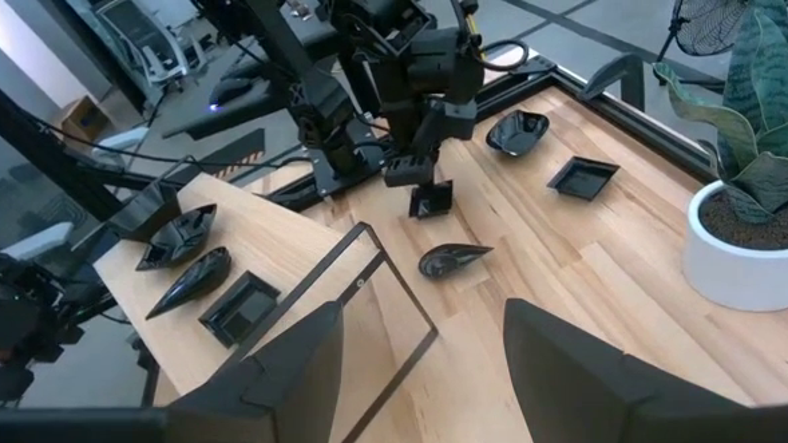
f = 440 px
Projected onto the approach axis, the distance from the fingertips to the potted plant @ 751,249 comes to 8 inches.
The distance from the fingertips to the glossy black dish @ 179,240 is 18 inches.
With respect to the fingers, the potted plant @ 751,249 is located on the right.
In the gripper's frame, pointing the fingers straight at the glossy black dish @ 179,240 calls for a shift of 10 inches left and 4 inches down.
